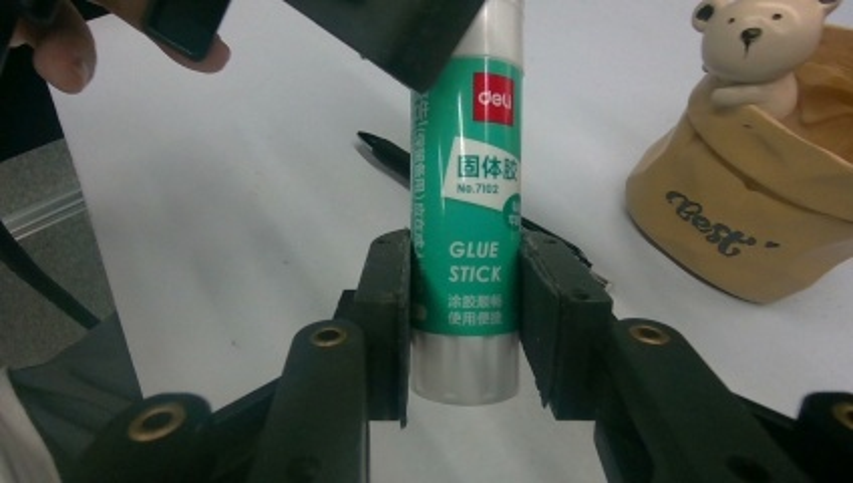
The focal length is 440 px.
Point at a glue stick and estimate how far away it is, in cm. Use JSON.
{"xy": [465, 113], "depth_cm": 7.9}
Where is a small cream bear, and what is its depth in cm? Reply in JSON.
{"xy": [763, 33], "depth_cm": 11.8}
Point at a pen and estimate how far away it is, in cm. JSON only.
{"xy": [395, 157], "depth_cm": 22.4}
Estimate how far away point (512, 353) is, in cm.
8.9
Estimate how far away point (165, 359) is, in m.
0.18
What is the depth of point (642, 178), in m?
0.18
